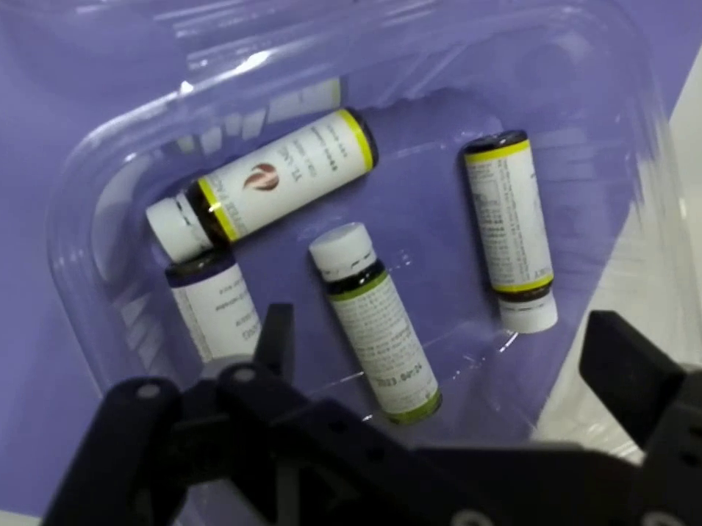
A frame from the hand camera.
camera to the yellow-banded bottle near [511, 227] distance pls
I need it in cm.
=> 20.7 cm
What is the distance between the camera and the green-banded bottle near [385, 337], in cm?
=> 19.7 cm
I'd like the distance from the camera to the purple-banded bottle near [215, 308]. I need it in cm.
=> 18.0 cm
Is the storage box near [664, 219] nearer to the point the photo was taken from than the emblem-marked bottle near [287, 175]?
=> no
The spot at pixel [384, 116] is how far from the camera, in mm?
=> 210 mm
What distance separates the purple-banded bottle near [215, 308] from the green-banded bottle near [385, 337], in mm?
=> 62 mm
